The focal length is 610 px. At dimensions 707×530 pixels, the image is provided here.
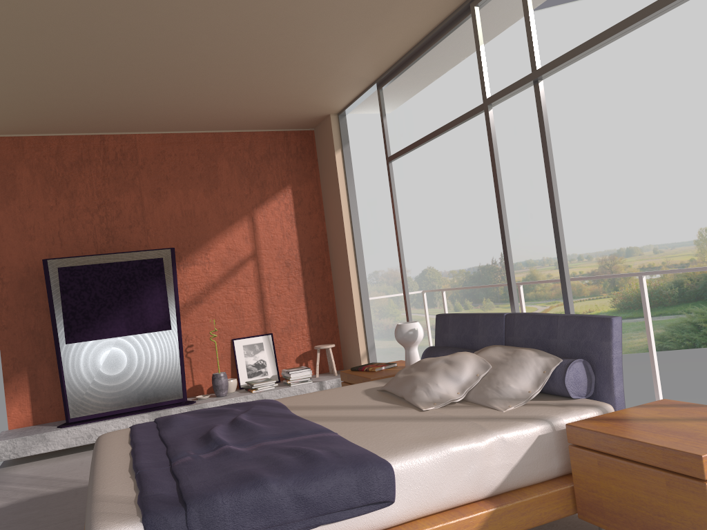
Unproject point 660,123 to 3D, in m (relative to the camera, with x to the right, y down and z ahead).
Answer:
(10.59, -4.87, 21.12)

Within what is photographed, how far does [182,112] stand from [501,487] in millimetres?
4914

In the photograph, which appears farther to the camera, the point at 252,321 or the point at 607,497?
the point at 252,321

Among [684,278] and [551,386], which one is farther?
[684,278]

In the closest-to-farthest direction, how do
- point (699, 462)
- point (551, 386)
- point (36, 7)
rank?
point (699, 462)
point (551, 386)
point (36, 7)

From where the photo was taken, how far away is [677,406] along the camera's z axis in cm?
256

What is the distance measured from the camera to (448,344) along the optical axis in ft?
13.9

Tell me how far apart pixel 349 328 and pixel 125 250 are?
2.55 m

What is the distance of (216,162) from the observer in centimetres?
685

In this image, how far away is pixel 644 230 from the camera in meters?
21.3

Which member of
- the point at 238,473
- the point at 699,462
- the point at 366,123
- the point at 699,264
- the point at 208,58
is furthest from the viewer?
the point at 366,123

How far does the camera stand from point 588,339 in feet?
9.89

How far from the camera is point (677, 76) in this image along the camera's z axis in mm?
20957

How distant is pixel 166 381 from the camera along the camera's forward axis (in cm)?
602

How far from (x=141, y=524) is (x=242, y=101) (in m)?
4.68

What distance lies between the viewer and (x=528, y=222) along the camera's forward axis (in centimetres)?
2244

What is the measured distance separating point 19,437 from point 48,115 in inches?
115

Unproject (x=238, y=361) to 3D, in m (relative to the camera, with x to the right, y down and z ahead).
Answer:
(-1.26, 1.06, 6.72)

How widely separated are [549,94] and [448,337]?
2023cm

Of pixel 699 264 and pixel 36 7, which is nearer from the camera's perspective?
pixel 36 7

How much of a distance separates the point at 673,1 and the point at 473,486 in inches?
94.5

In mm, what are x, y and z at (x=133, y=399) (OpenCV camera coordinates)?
(-2115, 1298, 5889)

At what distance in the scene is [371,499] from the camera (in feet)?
7.28
